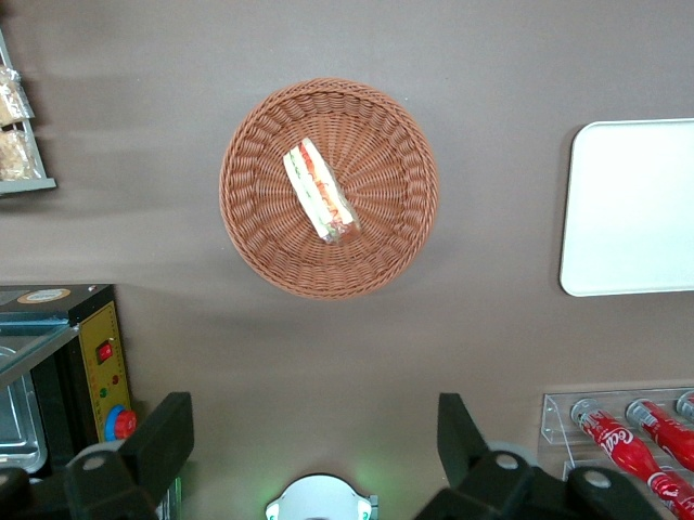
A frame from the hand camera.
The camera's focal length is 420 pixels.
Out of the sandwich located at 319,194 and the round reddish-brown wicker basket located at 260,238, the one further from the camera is the round reddish-brown wicker basket.
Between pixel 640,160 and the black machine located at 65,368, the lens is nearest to the black machine located at 65,368.
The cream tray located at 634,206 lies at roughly 64 cm from the camera.
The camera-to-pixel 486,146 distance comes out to 61 cm.
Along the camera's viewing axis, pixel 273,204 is 61 cm out.
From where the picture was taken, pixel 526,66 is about 58 cm away.
